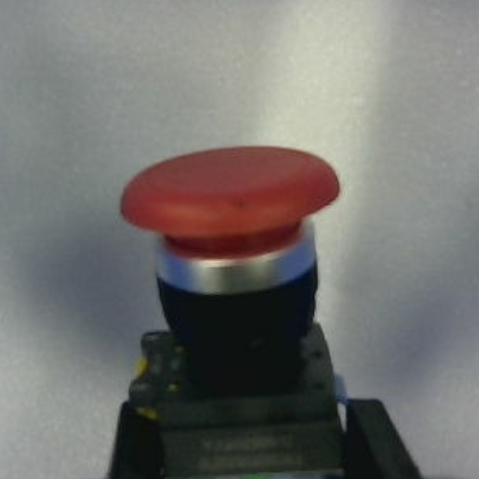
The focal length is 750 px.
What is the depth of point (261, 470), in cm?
13.7
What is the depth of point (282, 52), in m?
0.176
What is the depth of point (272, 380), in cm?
14.0
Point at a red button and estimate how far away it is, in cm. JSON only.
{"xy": [237, 199], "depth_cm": 13.0}
